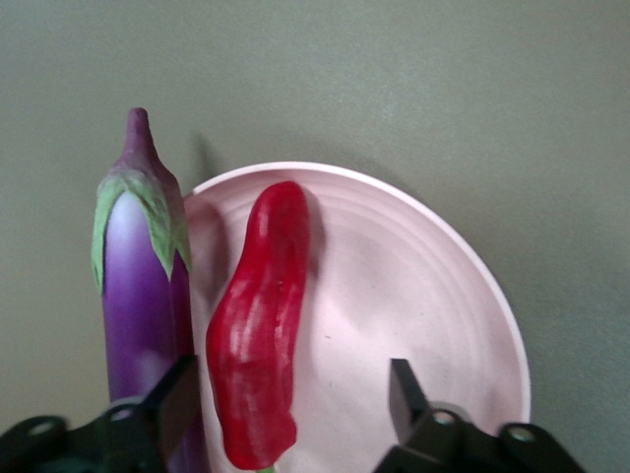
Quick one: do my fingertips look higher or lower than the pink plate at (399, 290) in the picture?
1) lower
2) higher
1
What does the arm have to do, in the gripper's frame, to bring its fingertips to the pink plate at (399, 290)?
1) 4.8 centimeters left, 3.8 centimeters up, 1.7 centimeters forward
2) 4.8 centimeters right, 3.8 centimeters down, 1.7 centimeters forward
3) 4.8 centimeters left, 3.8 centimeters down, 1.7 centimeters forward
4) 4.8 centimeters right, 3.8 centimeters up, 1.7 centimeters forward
4
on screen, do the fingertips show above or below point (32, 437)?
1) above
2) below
1
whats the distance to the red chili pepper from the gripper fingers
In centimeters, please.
3.2 centimeters
